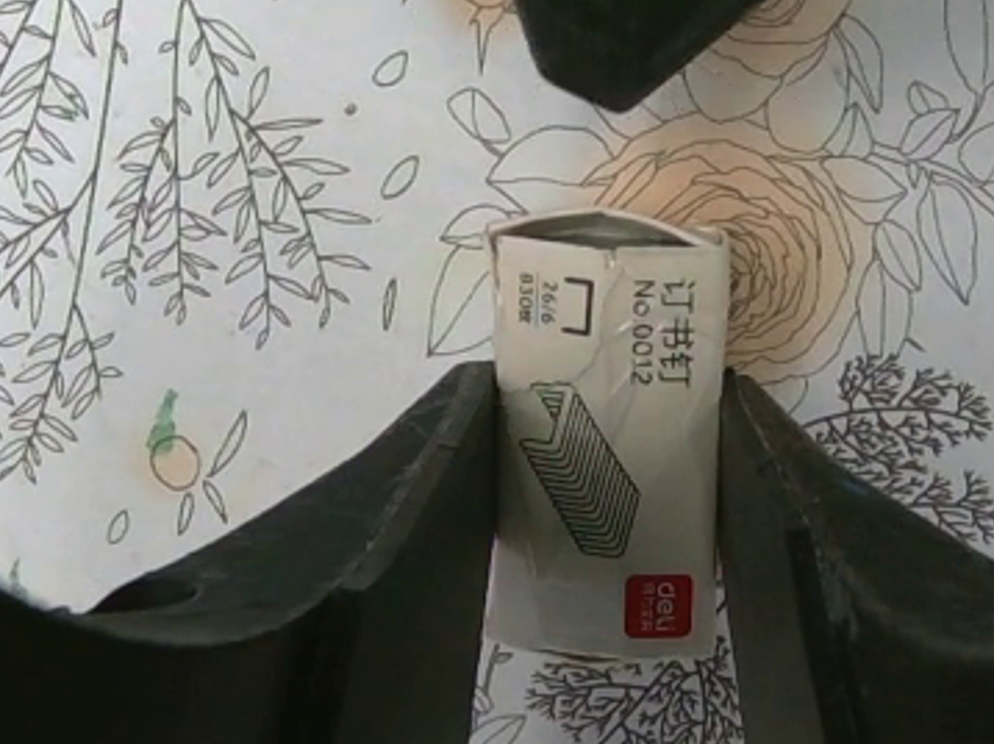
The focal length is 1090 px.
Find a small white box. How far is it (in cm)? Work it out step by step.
Location: (612, 301)
Opposite edges: (606, 656), (609, 212)
Size in the image = √((609 − 606)² + (656 − 212)²) = 444 px
True size ≈ 5.8 cm
Distance = focal length × true size / size in the image = 1090 × 5.8 / 444 = 14.2 cm
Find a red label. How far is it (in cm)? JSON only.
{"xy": [659, 601], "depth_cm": 13.6}
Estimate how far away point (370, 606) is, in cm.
7.4
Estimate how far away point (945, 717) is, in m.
0.05
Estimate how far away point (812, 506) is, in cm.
9.3
